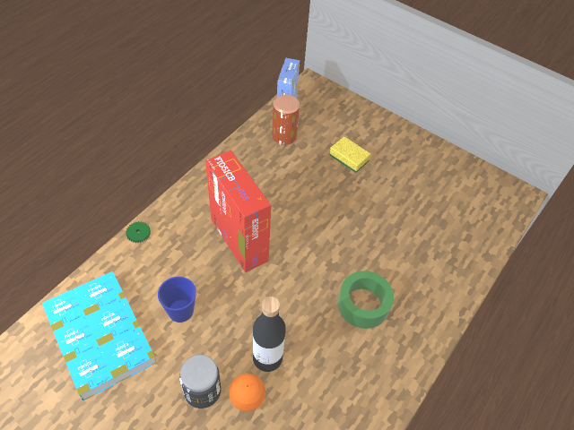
(1) Say the depth of the spot at pixel 135,360. Report lengths in centimetres.
Solution: 110.6 cm
(2) If I'm looking through this camera, how far away is the bottle at 268,336, in centimetres?
Solution: 101.6 cm
(3) At what distance from the camera does the gear at 136,228 appear, in centimetres?
Solution: 131.1 cm
